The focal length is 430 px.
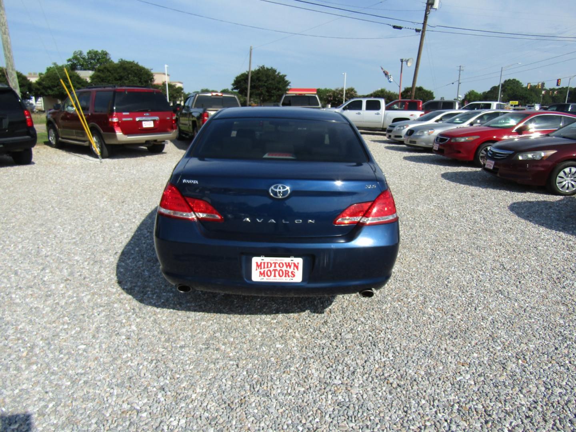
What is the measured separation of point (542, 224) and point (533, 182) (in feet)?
7.39

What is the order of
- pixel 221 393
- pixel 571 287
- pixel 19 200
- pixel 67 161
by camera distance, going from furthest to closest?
pixel 67 161
pixel 19 200
pixel 571 287
pixel 221 393

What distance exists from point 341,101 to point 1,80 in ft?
149

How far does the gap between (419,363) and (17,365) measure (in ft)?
8.30

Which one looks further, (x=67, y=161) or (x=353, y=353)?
(x=67, y=161)

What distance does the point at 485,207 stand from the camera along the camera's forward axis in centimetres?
684

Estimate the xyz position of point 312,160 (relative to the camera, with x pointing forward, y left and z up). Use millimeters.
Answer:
(3193, -184, 415)

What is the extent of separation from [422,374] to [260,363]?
102 centimetres

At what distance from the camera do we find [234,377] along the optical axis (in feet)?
8.50

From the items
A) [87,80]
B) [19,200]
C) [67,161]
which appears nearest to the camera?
[19,200]

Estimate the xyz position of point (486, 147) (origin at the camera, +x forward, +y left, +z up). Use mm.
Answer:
(10727, -4995, 1725)

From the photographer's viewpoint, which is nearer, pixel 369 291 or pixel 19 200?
pixel 369 291

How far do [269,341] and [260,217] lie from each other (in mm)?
909

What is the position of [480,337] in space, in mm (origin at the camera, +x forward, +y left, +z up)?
(3111, -1402, -883)

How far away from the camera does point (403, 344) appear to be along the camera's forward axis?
9.78 ft

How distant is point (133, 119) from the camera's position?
35.9 ft

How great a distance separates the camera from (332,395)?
2.46 meters

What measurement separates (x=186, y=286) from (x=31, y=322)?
4.04 ft

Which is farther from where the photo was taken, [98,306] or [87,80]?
[87,80]

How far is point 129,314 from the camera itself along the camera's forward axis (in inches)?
130

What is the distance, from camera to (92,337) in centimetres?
297

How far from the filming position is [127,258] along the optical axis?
4.38m

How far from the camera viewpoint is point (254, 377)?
8.51 ft
